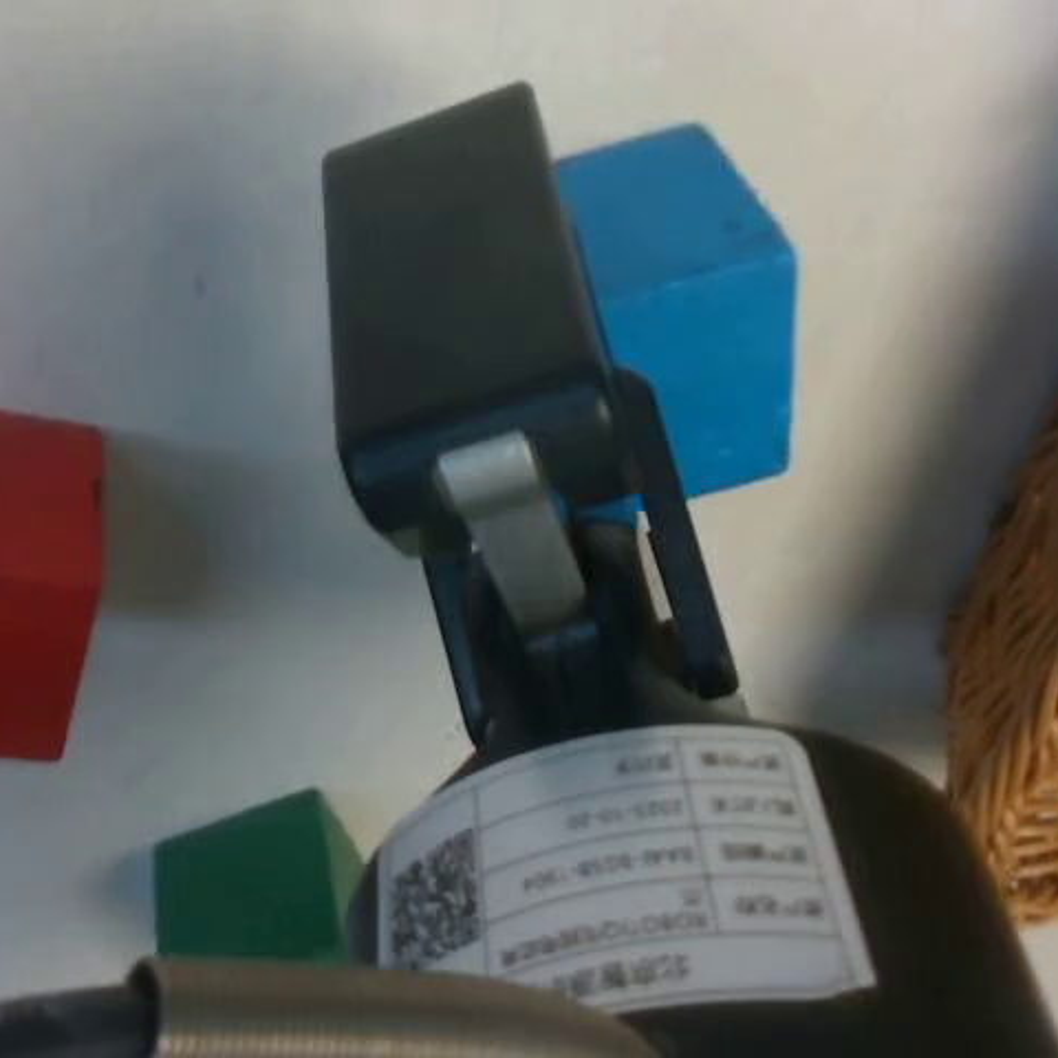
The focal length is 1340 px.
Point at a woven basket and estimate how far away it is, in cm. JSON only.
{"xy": [1017, 651], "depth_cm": 30.7}
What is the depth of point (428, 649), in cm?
34.0
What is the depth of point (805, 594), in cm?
34.7
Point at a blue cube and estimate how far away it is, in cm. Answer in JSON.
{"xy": [688, 263], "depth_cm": 22.3}
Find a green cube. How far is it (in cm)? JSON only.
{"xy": [258, 882], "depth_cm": 35.3}
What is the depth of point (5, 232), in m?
0.250
